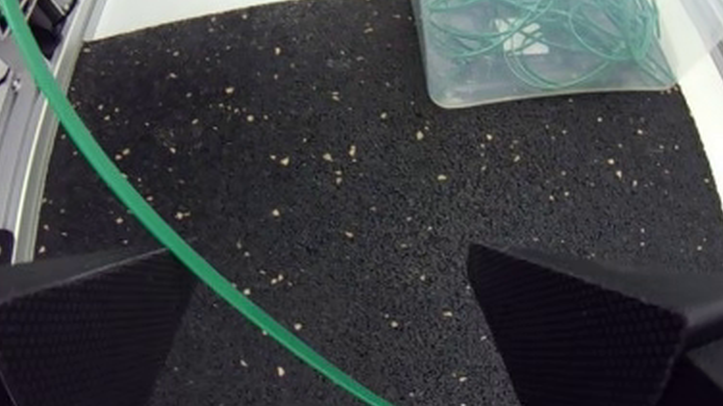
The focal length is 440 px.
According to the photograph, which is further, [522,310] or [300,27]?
[300,27]

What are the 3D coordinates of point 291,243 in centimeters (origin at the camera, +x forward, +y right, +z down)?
(29.9, -4.8, 2.8)

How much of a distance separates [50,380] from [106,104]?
0.378 m

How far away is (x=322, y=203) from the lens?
1.003ft

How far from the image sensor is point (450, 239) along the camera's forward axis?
290 millimetres

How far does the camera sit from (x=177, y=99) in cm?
34.8

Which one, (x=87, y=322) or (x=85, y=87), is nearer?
(x=87, y=322)

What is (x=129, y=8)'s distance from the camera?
16.00 inches

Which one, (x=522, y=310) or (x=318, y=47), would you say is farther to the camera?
(x=318, y=47)

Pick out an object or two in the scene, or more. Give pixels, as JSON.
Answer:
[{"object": "green cable tie", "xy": [156, 228]}]

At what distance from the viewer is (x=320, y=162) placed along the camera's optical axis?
1.036 ft

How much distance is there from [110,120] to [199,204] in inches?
5.29

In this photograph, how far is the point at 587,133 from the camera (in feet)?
0.995

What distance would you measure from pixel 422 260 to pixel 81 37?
16.49 inches

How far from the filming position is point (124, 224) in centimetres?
31.4

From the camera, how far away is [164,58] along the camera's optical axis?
36.4cm

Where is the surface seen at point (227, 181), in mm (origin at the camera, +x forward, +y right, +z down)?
(317, -100, -14)

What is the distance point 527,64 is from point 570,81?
0.172ft
